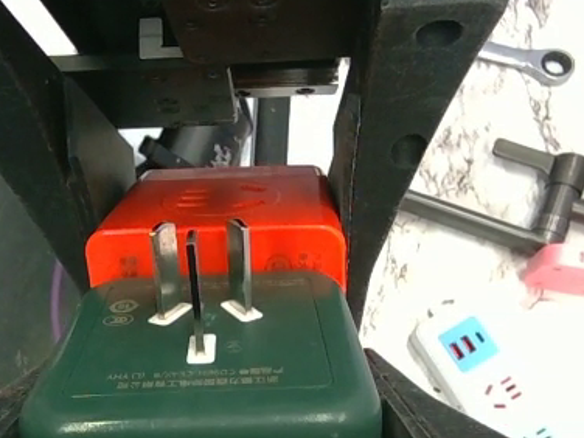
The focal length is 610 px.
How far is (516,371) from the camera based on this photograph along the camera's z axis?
17.65 inches

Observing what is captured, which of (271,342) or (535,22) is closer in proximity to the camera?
(271,342)

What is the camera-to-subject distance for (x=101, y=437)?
85 mm

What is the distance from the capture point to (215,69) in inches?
6.20

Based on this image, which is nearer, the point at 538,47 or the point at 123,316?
the point at 123,316

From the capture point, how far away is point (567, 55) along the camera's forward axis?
1.889 feet

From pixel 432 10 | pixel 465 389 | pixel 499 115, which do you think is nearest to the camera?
pixel 432 10

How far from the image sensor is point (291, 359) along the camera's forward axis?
10.1cm

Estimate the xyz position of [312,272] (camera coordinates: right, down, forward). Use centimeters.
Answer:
(0.4, 1.2, 13.5)

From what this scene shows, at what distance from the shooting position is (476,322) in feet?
1.52

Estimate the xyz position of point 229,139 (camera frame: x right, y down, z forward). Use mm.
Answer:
(-45, -56, 437)

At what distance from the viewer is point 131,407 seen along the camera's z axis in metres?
0.09

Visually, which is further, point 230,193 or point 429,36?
point 230,193

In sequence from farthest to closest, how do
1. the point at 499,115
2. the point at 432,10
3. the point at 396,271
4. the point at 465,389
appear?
the point at 499,115
the point at 396,271
the point at 465,389
the point at 432,10

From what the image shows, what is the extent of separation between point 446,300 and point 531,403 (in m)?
0.10

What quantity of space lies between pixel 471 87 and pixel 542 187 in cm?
11.2

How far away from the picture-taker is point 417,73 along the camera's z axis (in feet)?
0.39

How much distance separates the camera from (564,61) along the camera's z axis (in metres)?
0.57

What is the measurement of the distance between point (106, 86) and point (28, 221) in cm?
43.1

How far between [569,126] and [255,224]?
493 millimetres

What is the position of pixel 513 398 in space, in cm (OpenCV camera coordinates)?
(15.9, 13.0, 44.1)

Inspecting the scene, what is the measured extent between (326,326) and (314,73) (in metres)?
0.09

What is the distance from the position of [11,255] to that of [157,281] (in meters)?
0.48
